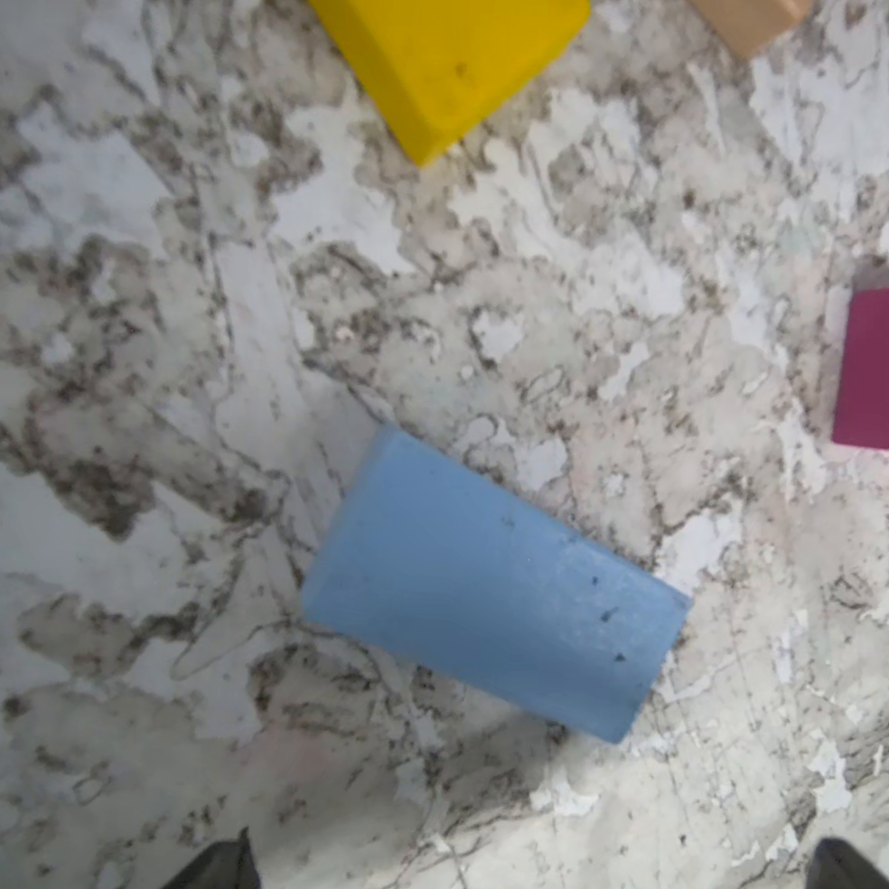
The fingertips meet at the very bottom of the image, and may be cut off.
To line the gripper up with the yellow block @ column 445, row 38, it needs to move 9 mm left.
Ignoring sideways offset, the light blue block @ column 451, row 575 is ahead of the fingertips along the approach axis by 18 mm.
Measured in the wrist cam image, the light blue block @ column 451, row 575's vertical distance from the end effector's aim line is 38 mm up.
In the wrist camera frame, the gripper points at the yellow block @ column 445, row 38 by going up.
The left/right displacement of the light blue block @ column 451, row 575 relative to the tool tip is 10 mm left.
